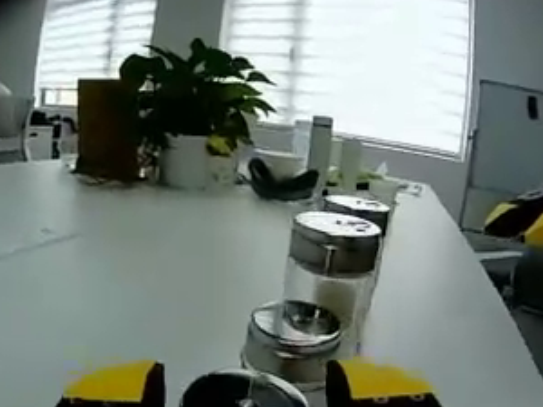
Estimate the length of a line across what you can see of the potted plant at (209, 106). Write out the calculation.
True span ~ 30.4 cm
Opposite edges: (139, 129), (260, 91)
Span in pixels = sqrt((260 - 139)**2 + (129 - 91)**2) = 127 px
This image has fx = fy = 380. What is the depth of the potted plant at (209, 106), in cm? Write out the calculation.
Depth = focal length * true span / span in pixels = 380 * 30.4 / 127 = 91.0 cm
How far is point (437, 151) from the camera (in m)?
2.097
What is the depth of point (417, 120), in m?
2.132
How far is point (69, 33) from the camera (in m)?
3.327
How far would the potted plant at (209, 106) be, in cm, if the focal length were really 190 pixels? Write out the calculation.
Depth = focal length * true span / span in pixels = 190 * 30.4 / 127 = 45.5 cm
